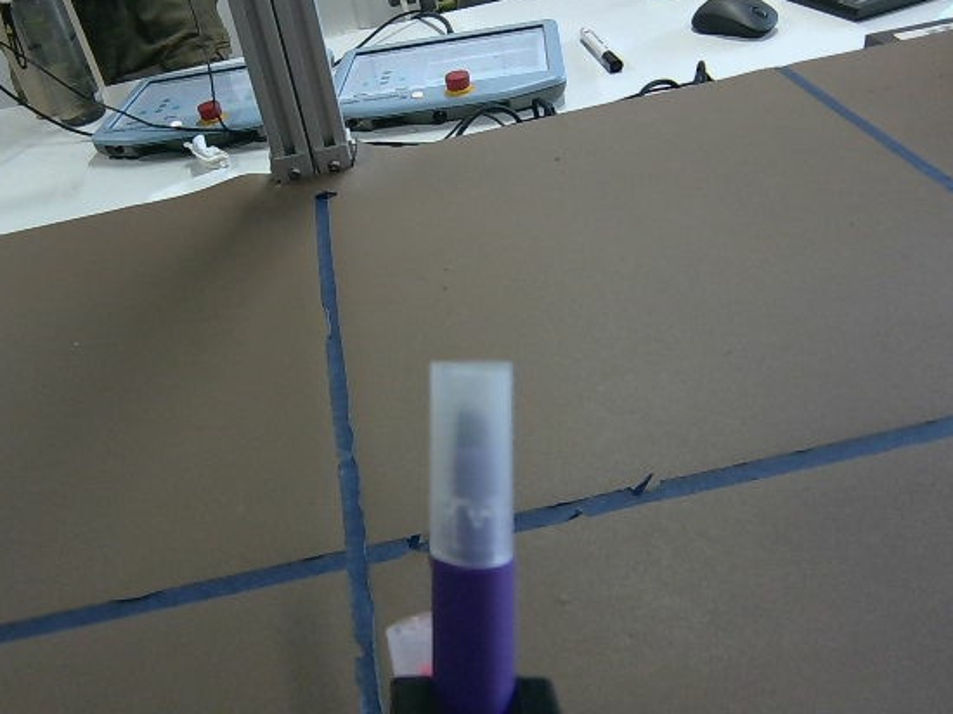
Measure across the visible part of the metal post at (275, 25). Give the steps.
Physical size ≈ 6.1 cm
Edges: (237, 35), (317, 14)
Size in pixels = √((317 - 237)² + (35 - 14)²) = 83 px
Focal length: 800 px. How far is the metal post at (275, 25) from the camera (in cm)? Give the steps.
Depth = focal length · physical size / size in pixels = 800 · 6.1 / 83 = 58.8 cm
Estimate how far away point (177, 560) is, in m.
0.37
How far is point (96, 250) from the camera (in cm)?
63.0
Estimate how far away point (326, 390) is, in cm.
44.9
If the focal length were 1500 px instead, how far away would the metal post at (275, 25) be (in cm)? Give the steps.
Depth = focal length · physical size / size in pixels = 1500 · 6.1 / 83 = 110.2 cm
